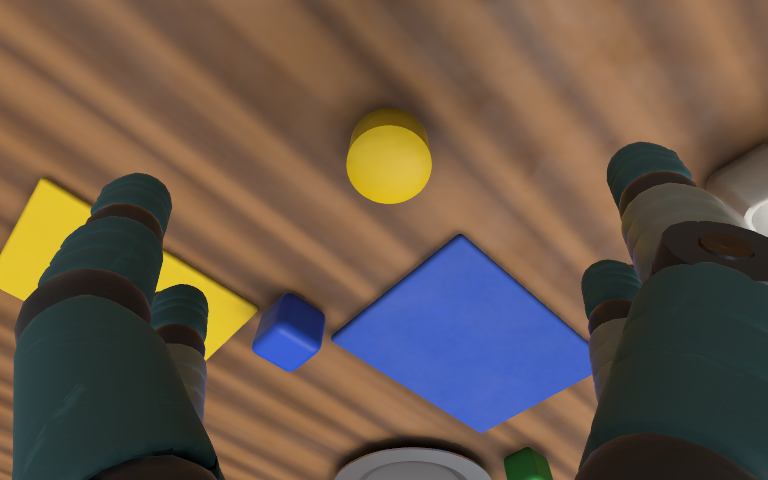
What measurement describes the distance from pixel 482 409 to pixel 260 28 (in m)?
0.30

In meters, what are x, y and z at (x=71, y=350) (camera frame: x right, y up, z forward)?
(-0.041, -0.014, 0.057)

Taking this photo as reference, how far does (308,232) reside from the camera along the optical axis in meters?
0.26

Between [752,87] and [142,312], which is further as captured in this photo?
[752,87]

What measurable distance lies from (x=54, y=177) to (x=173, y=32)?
0.367 feet

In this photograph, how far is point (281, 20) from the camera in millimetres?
194

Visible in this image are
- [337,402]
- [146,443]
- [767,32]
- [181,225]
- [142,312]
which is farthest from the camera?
[337,402]

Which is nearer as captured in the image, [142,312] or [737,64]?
[142,312]

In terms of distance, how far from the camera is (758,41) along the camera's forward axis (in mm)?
196

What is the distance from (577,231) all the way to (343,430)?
24.9cm

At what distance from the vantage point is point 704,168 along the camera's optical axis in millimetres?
231

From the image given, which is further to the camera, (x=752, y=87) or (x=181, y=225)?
(x=181, y=225)

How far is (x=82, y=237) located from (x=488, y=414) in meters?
0.33

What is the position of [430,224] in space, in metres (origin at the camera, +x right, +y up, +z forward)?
(0.027, 0.009, 0.253)

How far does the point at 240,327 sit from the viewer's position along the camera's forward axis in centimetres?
29.7

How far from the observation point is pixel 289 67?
0.20 meters

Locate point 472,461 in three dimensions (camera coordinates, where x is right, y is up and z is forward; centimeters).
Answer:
(7.5, -18.8, 37.4)

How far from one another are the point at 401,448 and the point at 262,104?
0.29 m

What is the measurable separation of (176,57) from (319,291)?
15.2cm

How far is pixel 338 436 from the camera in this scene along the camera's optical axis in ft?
1.23

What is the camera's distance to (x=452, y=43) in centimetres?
19.8

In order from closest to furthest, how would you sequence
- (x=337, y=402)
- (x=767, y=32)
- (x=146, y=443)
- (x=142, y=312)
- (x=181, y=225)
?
1. (x=146, y=443)
2. (x=142, y=312)
3. (x=767, y=32)
4. (x=181, y=225)
5. (x=337, y=402)

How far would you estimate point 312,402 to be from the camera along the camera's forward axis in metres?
0.35
